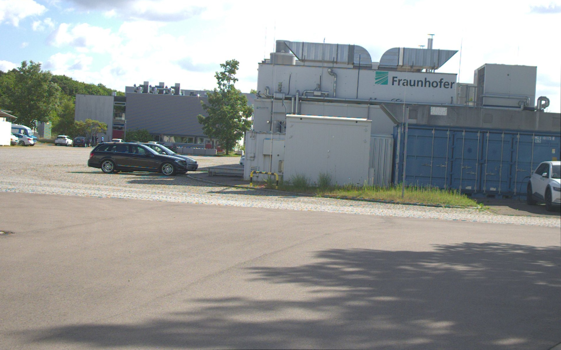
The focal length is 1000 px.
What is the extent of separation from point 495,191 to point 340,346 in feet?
98.2

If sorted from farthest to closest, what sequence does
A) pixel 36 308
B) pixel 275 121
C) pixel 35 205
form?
pixel 275 121 > pixel 35 205 > pixel 36 308

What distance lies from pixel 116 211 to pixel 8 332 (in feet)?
38.9

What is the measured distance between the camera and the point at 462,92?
42897 millimetres

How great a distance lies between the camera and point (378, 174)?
36.3m

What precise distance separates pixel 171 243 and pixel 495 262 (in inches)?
175

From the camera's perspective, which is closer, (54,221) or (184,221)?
(54,221)

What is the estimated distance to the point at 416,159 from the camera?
36.8 m

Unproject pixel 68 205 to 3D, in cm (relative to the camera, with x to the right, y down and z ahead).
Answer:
(-426, 69, 2027)

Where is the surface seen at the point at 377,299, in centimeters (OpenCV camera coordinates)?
(97, 126, 988)

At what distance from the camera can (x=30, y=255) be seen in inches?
461

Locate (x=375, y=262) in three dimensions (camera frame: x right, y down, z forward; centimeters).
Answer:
(123, 116, 1280)

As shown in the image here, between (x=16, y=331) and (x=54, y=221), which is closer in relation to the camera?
(x=16, y=331)

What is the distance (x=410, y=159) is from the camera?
121 ft

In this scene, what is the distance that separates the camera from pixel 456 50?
43078mm

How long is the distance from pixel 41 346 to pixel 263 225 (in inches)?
404

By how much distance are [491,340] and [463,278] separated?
3718 millimetres

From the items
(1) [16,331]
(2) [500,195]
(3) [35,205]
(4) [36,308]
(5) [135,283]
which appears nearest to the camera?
(1) [16,331]

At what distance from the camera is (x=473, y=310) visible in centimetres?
966

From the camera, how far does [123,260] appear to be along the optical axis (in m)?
11.6

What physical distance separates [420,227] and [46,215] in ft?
24.0

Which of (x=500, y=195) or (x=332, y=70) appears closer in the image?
(x=500, y=195)

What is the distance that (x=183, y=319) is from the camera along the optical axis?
8.30 metres
